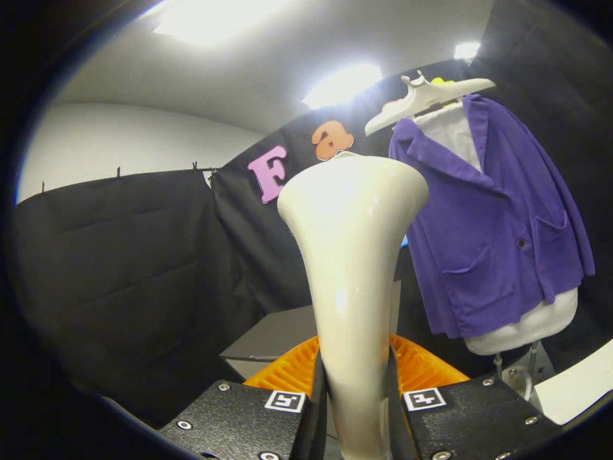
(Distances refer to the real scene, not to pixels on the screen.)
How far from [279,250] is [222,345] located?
0.674m

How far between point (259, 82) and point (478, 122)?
226.0 cm

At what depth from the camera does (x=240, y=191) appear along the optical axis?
51.36 inches

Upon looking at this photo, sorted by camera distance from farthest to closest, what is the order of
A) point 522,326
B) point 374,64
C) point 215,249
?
1. point 374,64
2. point 215,249
3. point 522,326

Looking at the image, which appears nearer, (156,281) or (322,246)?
(322,246)

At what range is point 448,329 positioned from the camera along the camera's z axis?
1.396 feet

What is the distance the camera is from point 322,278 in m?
0.108

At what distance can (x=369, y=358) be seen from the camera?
3.55 inches

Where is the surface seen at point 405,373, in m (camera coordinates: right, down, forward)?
(0.041, 0.075, 0.079)

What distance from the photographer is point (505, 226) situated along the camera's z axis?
1.087 ft

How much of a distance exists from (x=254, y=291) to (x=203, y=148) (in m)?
1.549

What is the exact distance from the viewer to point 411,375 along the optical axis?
7.6cm

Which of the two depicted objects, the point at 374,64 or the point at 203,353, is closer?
the point at 203,353

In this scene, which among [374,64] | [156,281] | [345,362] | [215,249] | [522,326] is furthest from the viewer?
[374,64]

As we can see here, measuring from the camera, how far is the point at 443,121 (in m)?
0.398

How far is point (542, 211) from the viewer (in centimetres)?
27.1

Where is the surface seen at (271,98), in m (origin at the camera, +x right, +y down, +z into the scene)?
(-0.468, -1.657, 2.202)

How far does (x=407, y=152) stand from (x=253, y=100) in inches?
92.83

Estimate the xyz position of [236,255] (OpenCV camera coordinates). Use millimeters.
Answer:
(-420, 172, 1344)

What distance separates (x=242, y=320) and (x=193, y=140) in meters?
1.770

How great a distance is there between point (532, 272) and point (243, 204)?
1.323 metres

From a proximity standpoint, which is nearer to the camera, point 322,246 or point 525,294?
point 322,246

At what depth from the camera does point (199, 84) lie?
5.036ft
